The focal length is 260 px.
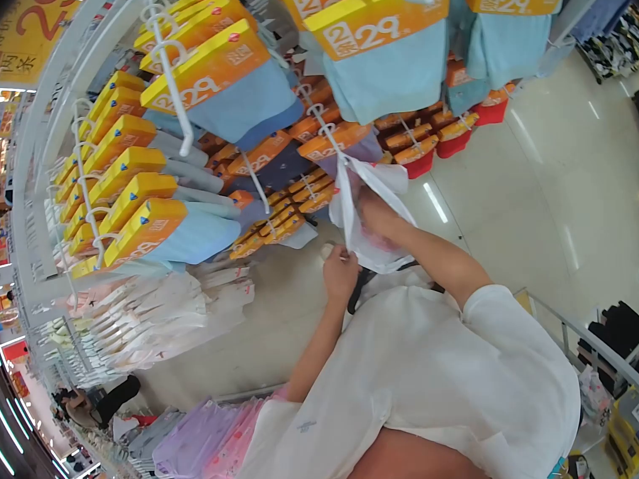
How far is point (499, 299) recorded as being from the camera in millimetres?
280

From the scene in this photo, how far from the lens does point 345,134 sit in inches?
17.00

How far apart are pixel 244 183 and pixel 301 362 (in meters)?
0.421

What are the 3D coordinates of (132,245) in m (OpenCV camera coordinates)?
(-0.225, 0.005, 0.251)

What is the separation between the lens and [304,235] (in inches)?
34.45

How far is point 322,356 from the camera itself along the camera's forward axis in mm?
452

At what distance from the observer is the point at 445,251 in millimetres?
411

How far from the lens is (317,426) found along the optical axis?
0.768 ft

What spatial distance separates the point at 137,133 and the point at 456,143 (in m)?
0.879

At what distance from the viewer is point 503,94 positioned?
55.7 cm

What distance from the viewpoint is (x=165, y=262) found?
0.368m

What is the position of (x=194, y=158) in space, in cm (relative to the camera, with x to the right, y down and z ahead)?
(-20.0, -13.0, 36.3)

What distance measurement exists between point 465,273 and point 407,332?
0.142m

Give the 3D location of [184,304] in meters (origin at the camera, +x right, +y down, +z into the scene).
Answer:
(-0.422, 0.200, 0.709)

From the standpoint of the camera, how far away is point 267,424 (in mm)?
319

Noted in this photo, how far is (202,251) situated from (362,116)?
0.997 ft

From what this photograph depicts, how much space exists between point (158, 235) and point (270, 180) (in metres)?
0.378

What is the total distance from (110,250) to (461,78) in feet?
2.077
